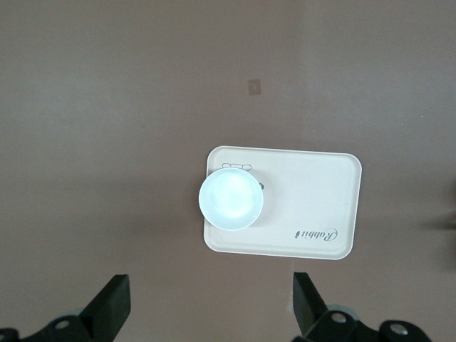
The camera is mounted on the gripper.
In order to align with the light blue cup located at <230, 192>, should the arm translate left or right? Confirmed: right.
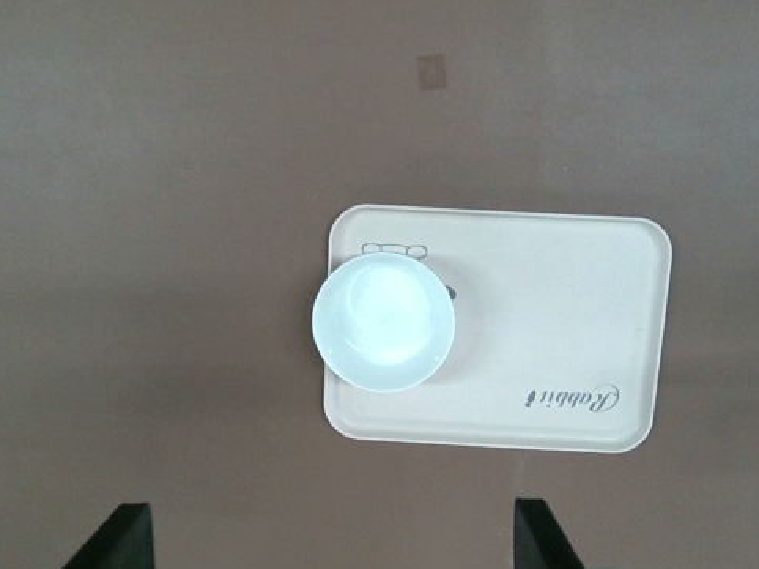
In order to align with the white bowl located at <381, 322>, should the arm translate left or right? Confirmed: right.
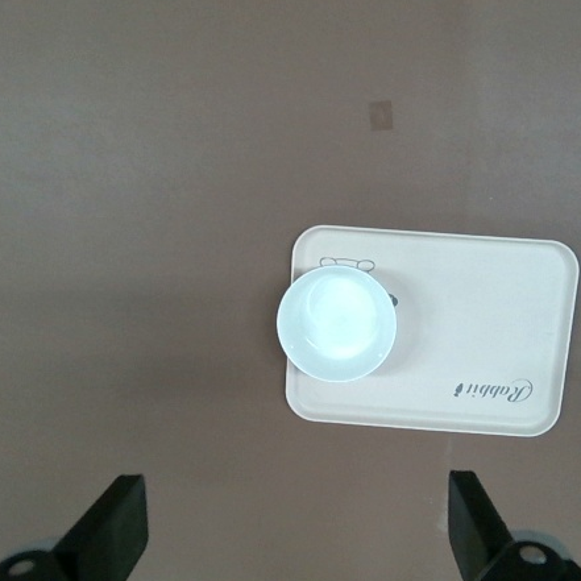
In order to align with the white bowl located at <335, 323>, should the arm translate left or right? Confirmed: right.
